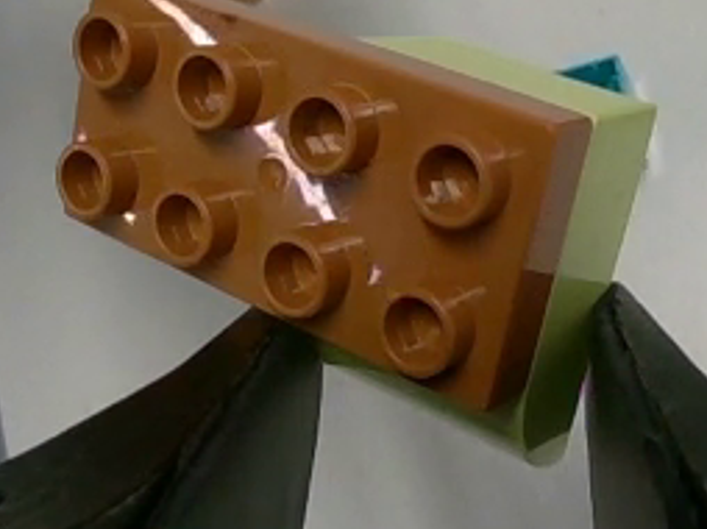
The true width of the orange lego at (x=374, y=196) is 3.0 cm.
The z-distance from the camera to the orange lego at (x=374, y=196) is 11.3 cm.
